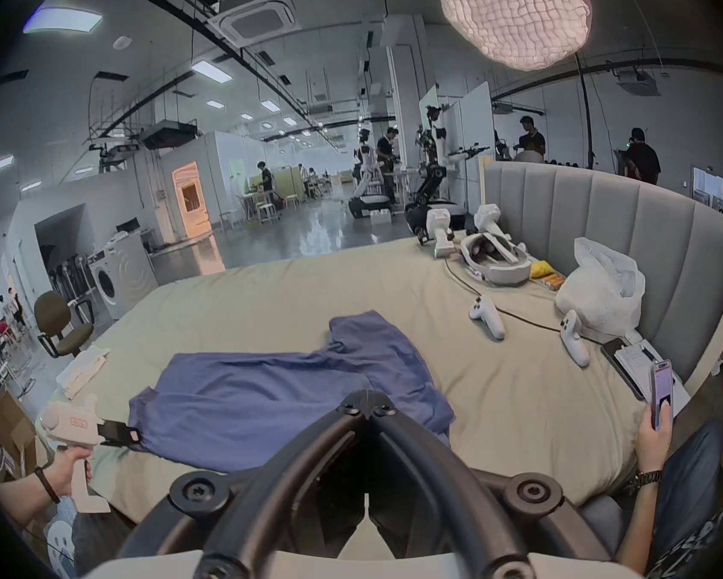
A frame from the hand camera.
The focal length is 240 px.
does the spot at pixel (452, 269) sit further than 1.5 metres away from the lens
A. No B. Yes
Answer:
A
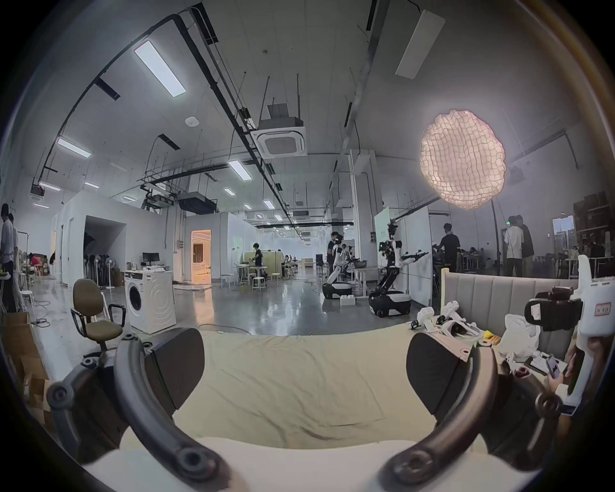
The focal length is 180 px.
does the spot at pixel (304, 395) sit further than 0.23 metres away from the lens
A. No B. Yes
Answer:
B
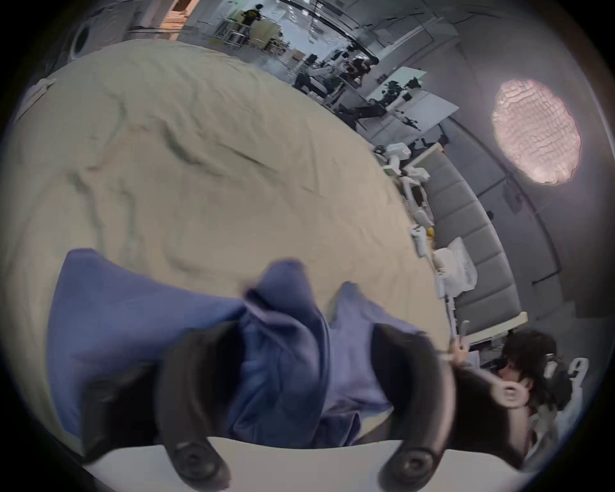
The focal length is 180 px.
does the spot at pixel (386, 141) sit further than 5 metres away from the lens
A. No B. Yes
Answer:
A
